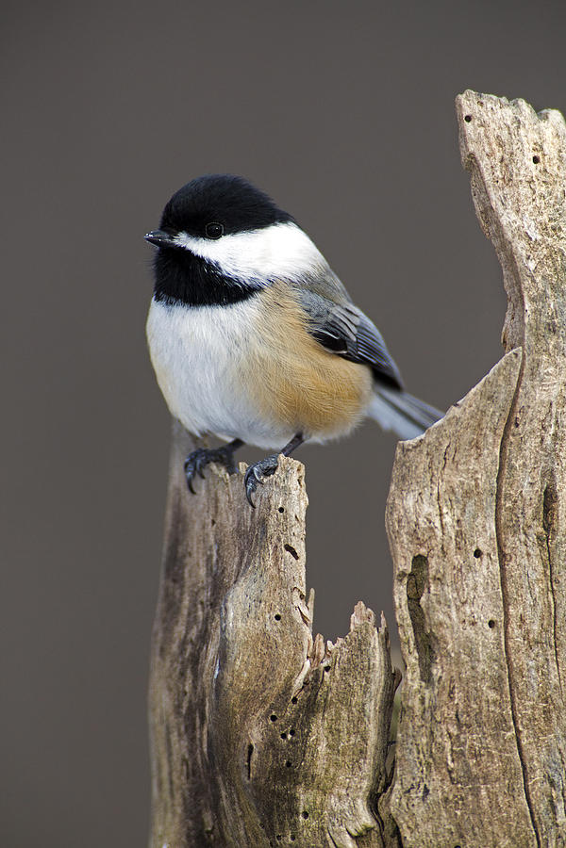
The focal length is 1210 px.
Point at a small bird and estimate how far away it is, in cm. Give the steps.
Location: (261, 333)
Edges: (171, 200), (332, 437)
Span in the image = sqrt((332 - 171)^2 + (437 - 200)^2) = 287 px
True span ≈ 8.3 cm
Distance from the camera = focal length * true span / span in the image = 1210 * 8.3 / 287 = 35.0 cm
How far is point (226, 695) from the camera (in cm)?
30.5
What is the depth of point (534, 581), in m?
0.293
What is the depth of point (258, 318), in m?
0.345
